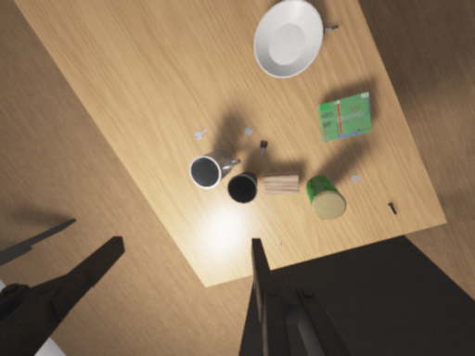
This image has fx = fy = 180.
lateral delta fingertips to the block at <281, 183>
Answer in a sentence.
=> Seen from the wrist camera, the block at <281, 183> is offset from the fingertips by 0.147 m right.
how far up or down should you move the gripper, in its own frame, to line up on the key at <199, 134>? Answer in a sentence.
=> The gripper-frame vertical offset from the gripper line to the key at <199, 134> comes out to 0.052 m up.
Before grasping the box at <345, 117>, what lateral and vertical alignment move is needed? Answer in a sentence.
=> Lining the jaws up with the box at <345, 117> requires a translation of 0.271 m right and 0.095 m up.
Which way must you shift to be aligned with the cup at <243, 187>: left or right? Answer in a sentence.
=> Aligning the TCP with the cup at <243, 187> requires a shift to the right.
Give the lateral move that would center the gripper on the key at <263, 146>. Answer in a sentence.
=> The side-to-side move that centers the gripper on the key at <263, 146> is 0.105 m right.
Gripper needs to face the surface at <299, 79>. What's the shift across and up/down? Answer in a sentence.
=> You point straight at the surface at <299, 79> after moving 0.179 m right and 0.183 m up.
Quick check: fingertips to the key at <199, 134>, along the approach axis, how far? Answer in a sentence.
=> Measured along the approach axis, the fingertips are short of the key at <199, 134> by 0.428 m.
